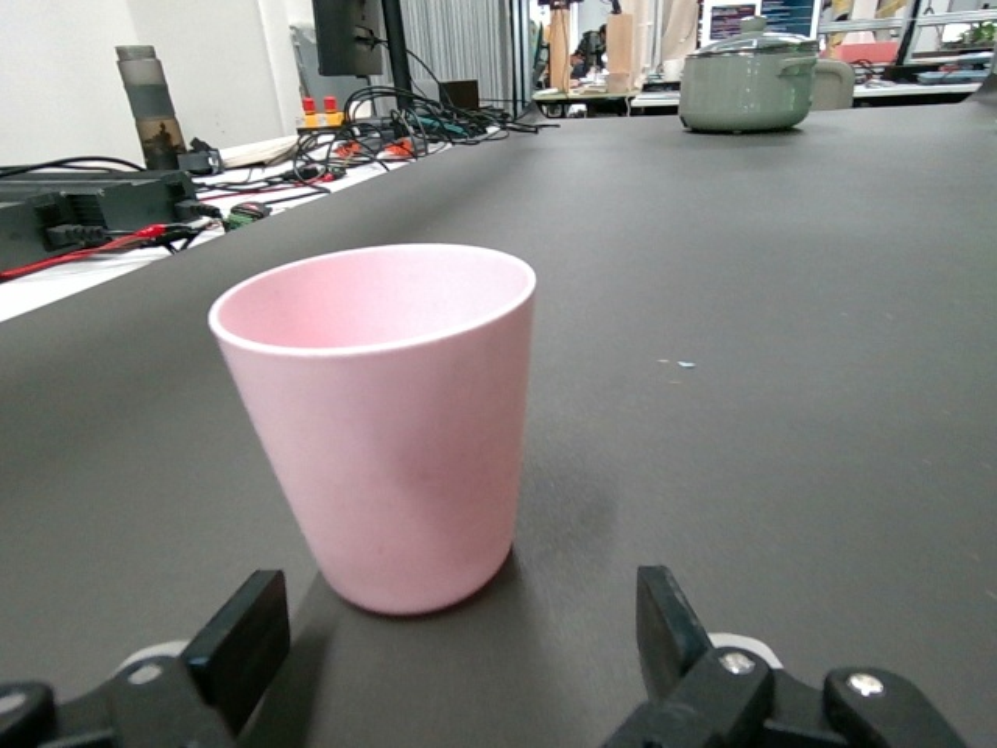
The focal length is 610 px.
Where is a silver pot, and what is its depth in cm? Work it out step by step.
Position in the image: (750, 81)
Edges: (683, 74), (812, 74)
Span in pixels = 812 - 683 = 129 px
True span ~ 23.0 cm
Distance from the camera = focal length * true span / span in pixels = 610 * 23.0 / 129 = 108.8 cm
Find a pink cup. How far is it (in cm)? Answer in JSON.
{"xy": [379, 359], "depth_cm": 11.1}
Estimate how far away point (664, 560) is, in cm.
17.0
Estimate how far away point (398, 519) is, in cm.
13.5
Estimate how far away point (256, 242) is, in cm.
55.5
